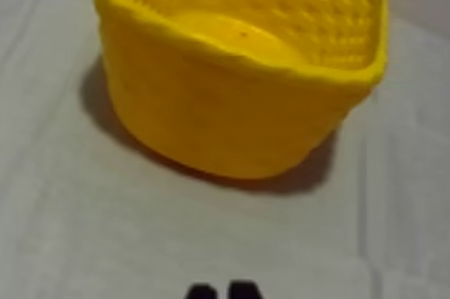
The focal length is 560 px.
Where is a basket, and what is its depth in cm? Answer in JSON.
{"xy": [243, 12], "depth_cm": 47.1}
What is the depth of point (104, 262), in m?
0.29
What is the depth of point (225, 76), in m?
0.29
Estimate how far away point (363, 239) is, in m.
0.36
